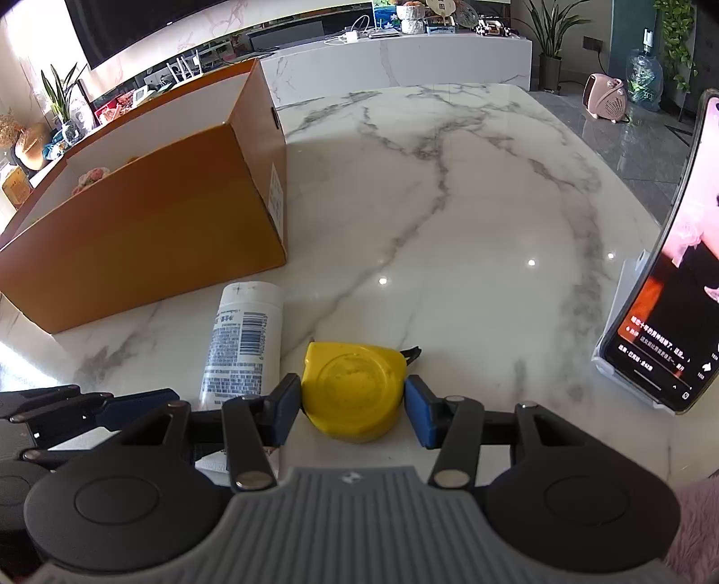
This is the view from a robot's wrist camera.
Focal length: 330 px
Query: what depth is the point at (614, 177) at
(in cm) A rough figure will do.
Result: 26 cm
Query: How far is the point at (451, 89) to the point at (614, 177)? (in cm) A rough figure will do.
Result: 29 cm
Query: Could you estimate how far the point at (528, 301) is from the camera? (in cm) A rough figure will do.
Result: 20 cm
Query: Does the gap between the lens and the point at (261, 199) exceed 50 cm?
Result: no
